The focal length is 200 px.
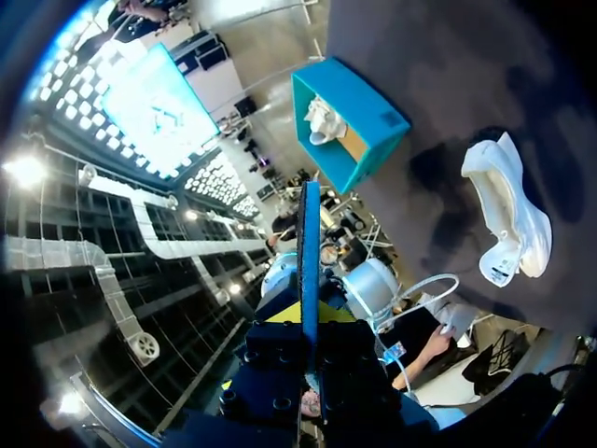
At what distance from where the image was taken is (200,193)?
6.901 meters

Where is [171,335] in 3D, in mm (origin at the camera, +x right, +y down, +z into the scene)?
(-3733, 2818, 3656)

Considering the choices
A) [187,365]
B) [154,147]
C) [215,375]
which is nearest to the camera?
[154,147]

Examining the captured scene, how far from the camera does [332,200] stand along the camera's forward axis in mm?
4156

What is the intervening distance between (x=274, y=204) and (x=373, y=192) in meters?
6.530

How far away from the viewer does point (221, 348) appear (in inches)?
198.06

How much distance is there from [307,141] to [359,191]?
0.355 meters

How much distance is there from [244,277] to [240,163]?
174.45 inches

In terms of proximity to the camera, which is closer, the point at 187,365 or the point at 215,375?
the point at 187,365

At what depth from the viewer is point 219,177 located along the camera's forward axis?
6928mm

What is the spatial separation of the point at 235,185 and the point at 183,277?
4075mm

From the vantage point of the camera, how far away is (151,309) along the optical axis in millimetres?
3454

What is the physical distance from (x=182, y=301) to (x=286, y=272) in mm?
6084

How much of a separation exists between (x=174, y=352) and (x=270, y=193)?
614.2 centimetres

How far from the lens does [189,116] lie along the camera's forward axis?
114.4 centimetres

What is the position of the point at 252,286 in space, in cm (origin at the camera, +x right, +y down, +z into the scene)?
(-238.8, 227.7, 744.7)

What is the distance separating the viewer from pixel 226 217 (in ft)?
24.699

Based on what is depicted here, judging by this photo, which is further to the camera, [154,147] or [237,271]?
[237,271]

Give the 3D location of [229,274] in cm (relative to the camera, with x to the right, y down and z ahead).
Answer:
(-316.5, 173.8, 693.3)

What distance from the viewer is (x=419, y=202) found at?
54.7 cm

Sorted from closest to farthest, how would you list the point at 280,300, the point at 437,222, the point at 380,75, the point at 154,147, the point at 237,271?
the point at 280,300 < the point at 380,75 < the point at 437,222 < the point at 154,147 < the point at 237,271

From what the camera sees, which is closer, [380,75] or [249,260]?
[380,75]

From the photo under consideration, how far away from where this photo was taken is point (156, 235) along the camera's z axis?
4.568 metres
